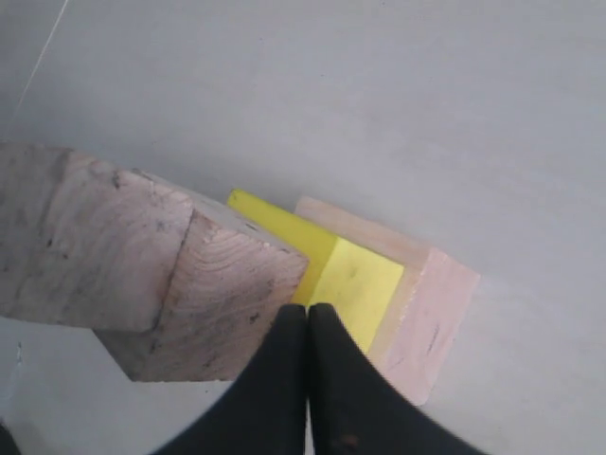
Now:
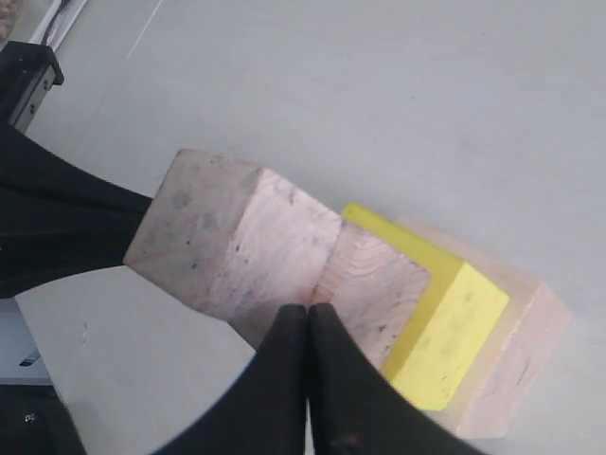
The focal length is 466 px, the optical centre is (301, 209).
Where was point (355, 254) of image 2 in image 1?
[203, 248]
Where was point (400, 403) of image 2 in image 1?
on the gripper
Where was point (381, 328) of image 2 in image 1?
[252, 318]
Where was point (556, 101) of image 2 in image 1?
[453, 64]
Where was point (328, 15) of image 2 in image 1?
out of view
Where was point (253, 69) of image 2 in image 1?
[164, 57]
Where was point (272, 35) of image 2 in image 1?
[180, 19]
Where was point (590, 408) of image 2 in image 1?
[503, 364]
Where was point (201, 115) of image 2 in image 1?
[116, 110]
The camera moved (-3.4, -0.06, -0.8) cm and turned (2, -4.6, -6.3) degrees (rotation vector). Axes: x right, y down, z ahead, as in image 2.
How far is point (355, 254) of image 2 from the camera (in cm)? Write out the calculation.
Match in image 1: (203, 248)
Lens distortion: small
Without the rotation = (203, 248) rotated by (-2, 4.6, 6.3) degrees = (237, 255)
Shift in x = 237 - 355 = -118 px
Pixels from centre = 237 - 301 = -64 px
Depth = (focal length · move right - pixels from centre · move ahead) / shift = (466 · (-3.4) - (-64) · (-0.8)) / (-118) = (-1584.4 - 51.2) / (-118) = -1635.6 / (-118) = 13.9 cm
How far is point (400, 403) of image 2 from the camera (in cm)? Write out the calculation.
Match in image 1: it moves with the camera, so can't triangulate
Depth by eye ≈ 7.5 cm
